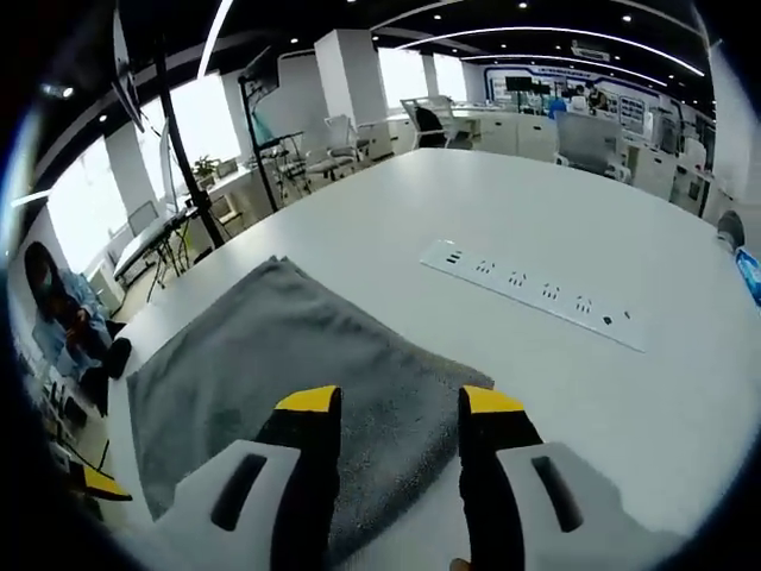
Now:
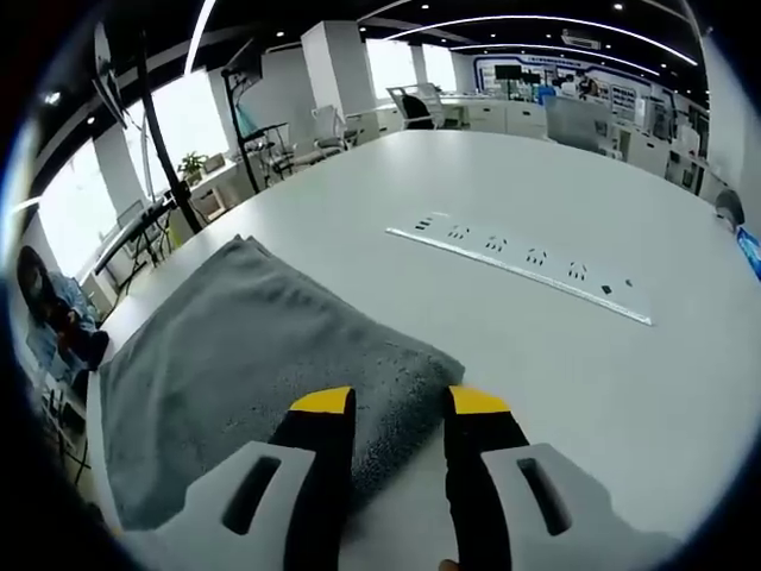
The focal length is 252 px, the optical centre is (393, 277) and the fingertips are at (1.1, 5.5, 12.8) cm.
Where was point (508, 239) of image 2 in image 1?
[527, 274]
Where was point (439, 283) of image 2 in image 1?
[468, 315]
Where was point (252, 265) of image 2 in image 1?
[293, 288]
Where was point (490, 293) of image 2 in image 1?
[510, 324]
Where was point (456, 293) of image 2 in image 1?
[482, 324]
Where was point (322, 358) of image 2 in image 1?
[376, 380]
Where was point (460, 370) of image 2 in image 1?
[490, 384]
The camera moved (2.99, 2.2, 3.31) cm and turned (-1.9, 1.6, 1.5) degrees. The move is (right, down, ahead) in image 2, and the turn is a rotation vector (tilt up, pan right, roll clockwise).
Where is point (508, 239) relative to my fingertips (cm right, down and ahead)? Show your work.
Match in image 1: (527, 274)
Lens distortion: too large to triangulate
Estimated depth ≈ 23.4 cm
Right of the camera ≈ 11.7 cm
Down from the camera ≈ -3.8 cm
Offset = (right, down, depth) - fingertips = (11.7, -3.8, 23.4) - (1.1, 5.5, 12.8) = (10.6, -9.3, 10.6) cm
Between the fingers? no
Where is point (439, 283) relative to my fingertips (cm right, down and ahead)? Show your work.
Match in image 1: (468, 315)
Lens distortion: too large to triangulate
Estimated depth ≈ 20.4 cm
Right of the camera = (x - centre x) * depth / focal length = (439 - 393) * 20.4 / 252 = 3.7 cm
Down from the camera = (y - centre y) * depth / focal length = (283 - 277) * 20.4 / 252 = 0.5 cm
Offset = (right, down, depth) - fingertips = (3.7, 0.5, 20.4) - (1.1, 5.5, 12.8) = (2.6, -5.0, 7.6) cm
Between the fingers? no
